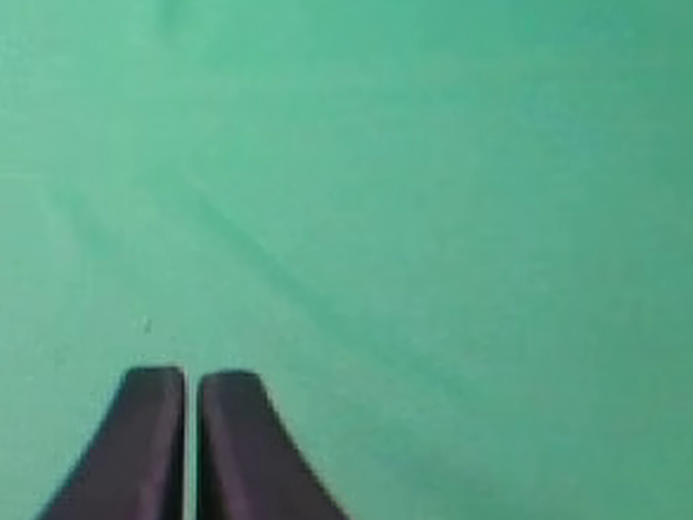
Between pixel (490, 34) and pixel (609, 348), what's closest to the camera? pixel (609, 348)
Depth to pixel (164, 414), please. [millimeters] 105 mm
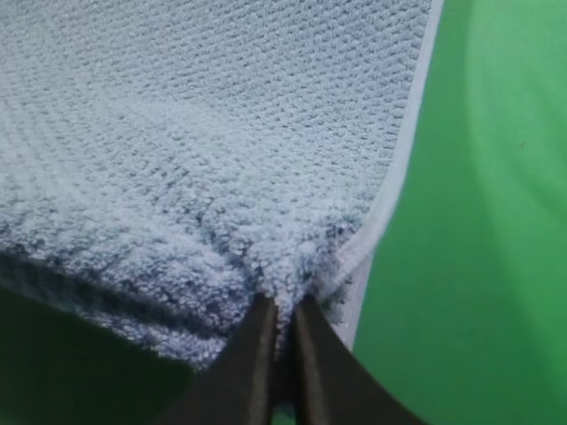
Between pixel (485, 204) and pixel (261, 377), what's closest to the camera? pixel (261, 377)
Depth to pixel (517, 264), please. [millimeters] 258 mm
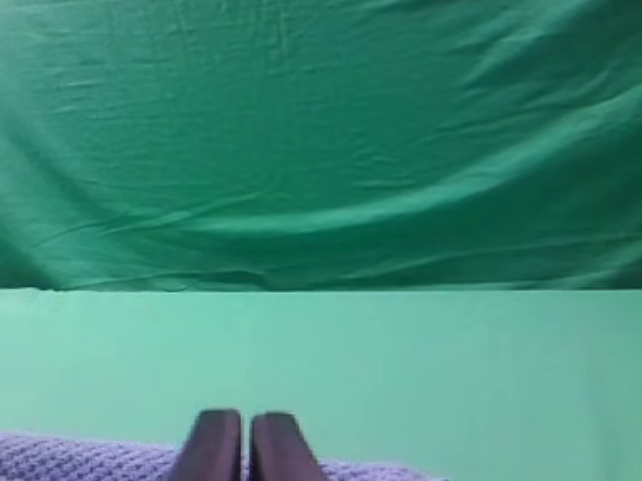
Between pixel (303, 197) and pixel (264, 471), what's closest to the camera? pixel (264, 471)
Depth to pixel (634, 111), please. [millimeters] 662 mm
